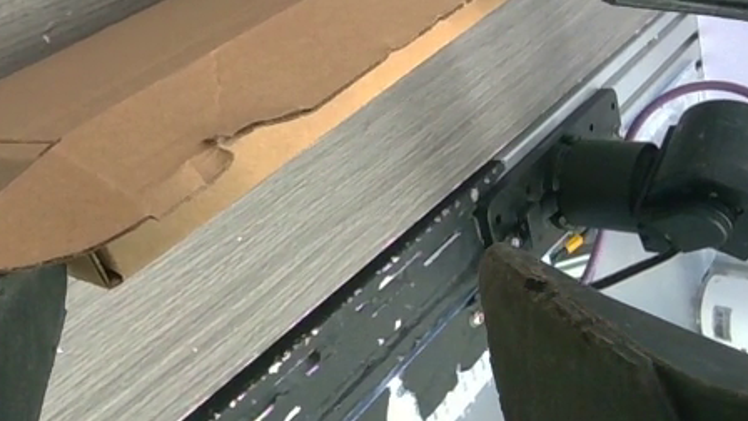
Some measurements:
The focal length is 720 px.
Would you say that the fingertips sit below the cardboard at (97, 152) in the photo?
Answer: Yes.
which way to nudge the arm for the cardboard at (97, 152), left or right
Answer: Left.
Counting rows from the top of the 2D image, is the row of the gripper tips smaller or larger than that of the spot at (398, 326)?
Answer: Smaller.
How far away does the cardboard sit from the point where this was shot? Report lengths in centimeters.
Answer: 13.3 cm.
